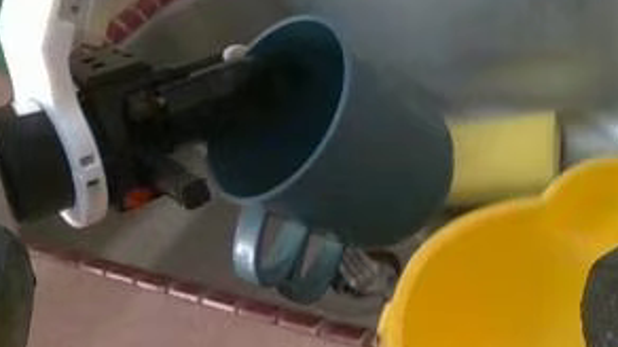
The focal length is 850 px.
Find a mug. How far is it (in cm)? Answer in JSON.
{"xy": [341, 161], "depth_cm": 32.2}
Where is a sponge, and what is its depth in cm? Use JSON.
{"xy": [506, 157], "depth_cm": 57.4}
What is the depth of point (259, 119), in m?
0.356
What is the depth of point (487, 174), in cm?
57.2
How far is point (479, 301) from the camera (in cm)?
20.6
